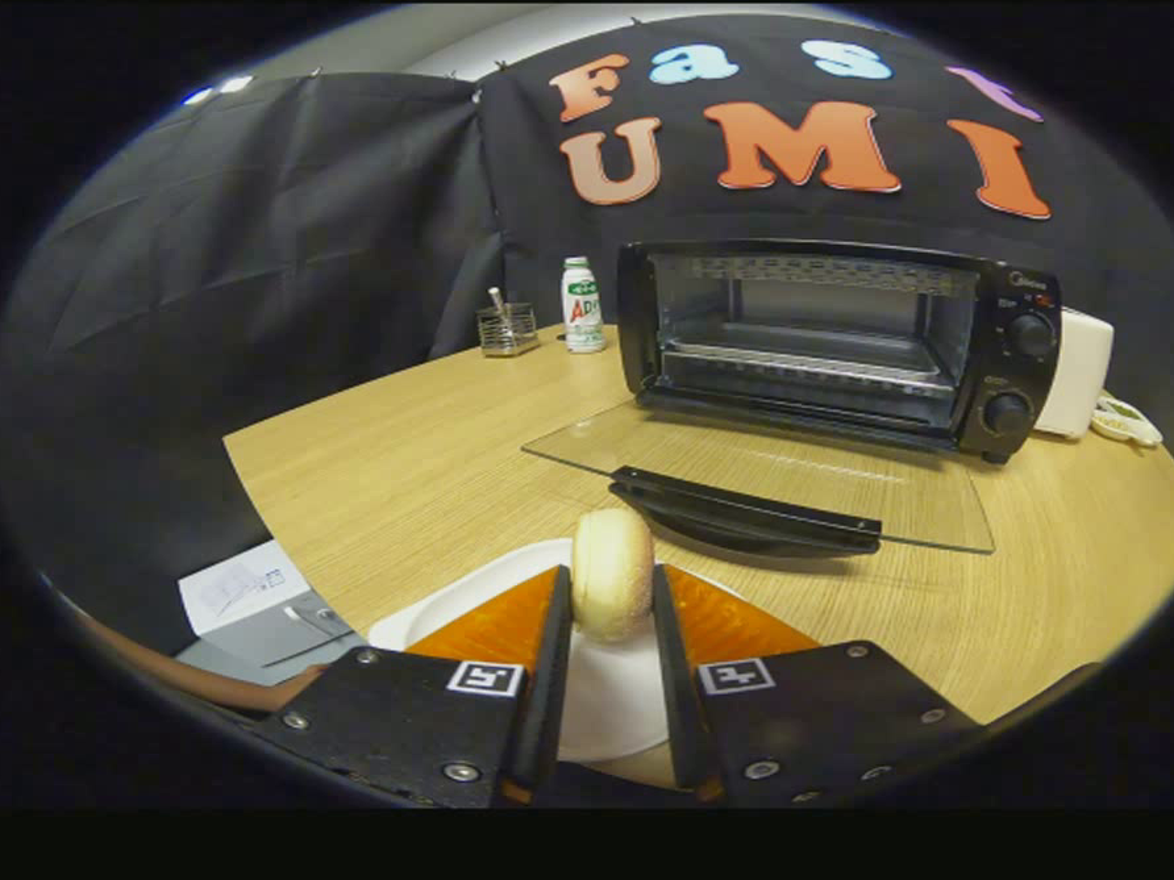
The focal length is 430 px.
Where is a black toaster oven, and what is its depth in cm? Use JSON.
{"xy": [839, 341], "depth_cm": 39.2}
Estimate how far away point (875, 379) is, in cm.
27.8
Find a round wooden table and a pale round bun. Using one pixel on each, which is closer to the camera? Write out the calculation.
Round wooden table: at (417, 459), depth ≈ 40.9 cm
Pale round bun: at (612, 574), depth ≈ 12.9 cm
Depths: 12.9 < 40.9
Answer: pale round bun
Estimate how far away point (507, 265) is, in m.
1.459
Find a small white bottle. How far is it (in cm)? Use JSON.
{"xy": [583, 305], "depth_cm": 73.1}
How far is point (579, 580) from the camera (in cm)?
13.1
